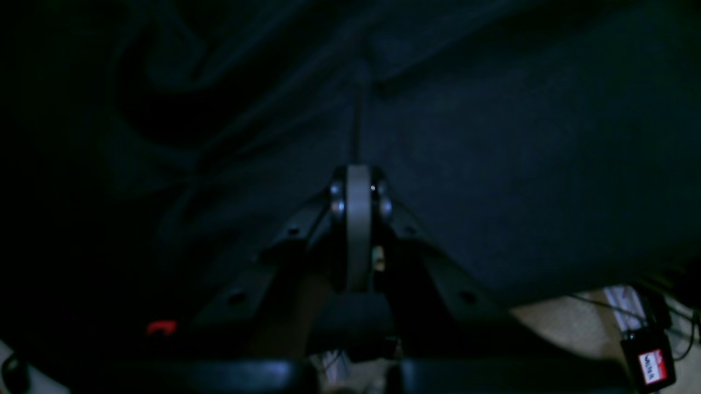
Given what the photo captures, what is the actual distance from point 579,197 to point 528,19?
0.355 feet

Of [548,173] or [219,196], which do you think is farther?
[219,196]

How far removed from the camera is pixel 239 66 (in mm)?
257

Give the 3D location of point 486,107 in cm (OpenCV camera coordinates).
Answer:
(8.0, -5.7, 18.2)

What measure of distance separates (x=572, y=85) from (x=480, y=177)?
0.234ft

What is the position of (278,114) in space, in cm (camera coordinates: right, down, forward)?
(-6.4, -7.1, 24.8)

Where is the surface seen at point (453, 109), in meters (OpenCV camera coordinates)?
(0.063, -0.058, 0.190)

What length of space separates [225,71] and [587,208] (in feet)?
0.948

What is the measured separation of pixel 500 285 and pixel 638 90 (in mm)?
134

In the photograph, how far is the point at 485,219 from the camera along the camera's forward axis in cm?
18.8

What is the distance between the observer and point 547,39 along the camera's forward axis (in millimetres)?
172

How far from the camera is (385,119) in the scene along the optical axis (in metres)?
0.212

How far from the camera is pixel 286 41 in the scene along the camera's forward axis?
0.791 feet

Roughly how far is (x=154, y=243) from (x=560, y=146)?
361mm

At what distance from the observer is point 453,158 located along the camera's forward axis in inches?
7.50

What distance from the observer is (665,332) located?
647 millimetres

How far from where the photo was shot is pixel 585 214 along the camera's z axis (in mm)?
173

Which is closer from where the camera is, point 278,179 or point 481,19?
point 481,19

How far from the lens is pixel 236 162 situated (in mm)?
267

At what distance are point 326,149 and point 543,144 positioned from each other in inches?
5.76

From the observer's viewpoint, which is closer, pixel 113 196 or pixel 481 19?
pixel 481 19
